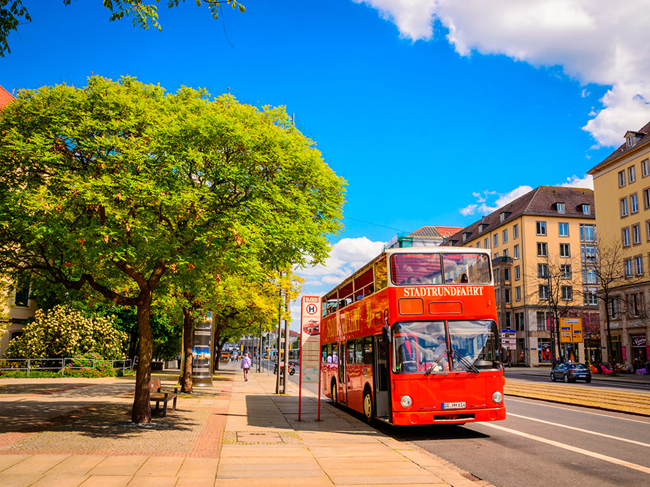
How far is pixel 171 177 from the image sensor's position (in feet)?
37.7

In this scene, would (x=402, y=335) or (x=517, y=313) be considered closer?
(x=402, y=335)

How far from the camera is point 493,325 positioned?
12.7 meters

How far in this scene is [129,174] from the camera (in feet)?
36.3

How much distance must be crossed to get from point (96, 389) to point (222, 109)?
16377 millimetres

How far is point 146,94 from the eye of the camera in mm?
13674

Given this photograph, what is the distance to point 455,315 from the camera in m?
12.6

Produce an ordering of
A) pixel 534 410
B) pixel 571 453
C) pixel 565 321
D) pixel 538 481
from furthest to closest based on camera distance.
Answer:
pixel 565 321 > pixel 534 410 > pixel 571 453 > pixel 538 481

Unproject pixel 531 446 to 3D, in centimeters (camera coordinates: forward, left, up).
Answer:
(1126, -419, -414)

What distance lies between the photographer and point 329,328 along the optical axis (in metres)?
21.4

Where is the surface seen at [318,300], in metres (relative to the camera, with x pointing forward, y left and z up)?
(15.85, 0.17, -1.61)

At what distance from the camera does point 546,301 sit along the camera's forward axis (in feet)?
222

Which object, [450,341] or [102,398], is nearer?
[450,341]

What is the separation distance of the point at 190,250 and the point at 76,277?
5165mm

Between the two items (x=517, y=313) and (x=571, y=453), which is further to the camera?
(x=517, y=313)

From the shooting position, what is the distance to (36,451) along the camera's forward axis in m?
9.62

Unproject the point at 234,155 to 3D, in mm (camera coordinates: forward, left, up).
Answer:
(12386, 2009, 1970)

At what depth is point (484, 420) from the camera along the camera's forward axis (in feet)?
40.6

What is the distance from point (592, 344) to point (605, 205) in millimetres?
29040

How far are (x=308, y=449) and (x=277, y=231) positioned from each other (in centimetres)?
446

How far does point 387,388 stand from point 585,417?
715cm

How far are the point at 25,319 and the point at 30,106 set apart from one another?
37.1m

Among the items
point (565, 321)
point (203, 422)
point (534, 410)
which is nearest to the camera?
point (203, 422)
